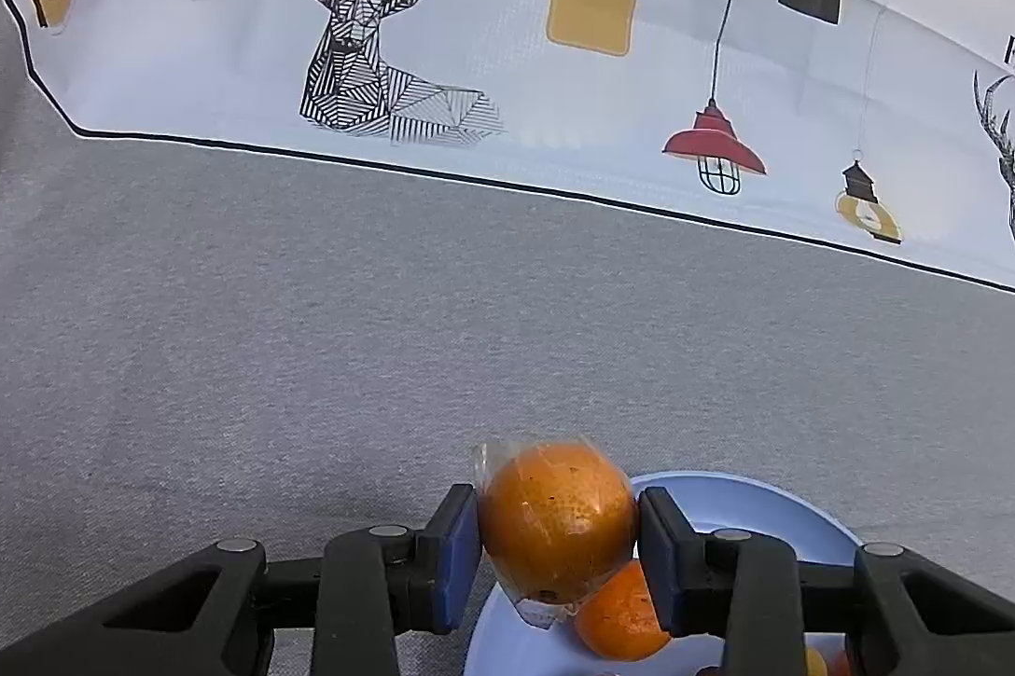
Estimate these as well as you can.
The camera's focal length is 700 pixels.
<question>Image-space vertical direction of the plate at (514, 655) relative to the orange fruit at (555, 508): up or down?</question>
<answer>Down.</answer>
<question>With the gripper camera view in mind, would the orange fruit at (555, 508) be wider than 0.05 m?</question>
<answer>No.</answer>
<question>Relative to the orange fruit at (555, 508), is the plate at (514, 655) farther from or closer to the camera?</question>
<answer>Farther.</answer>
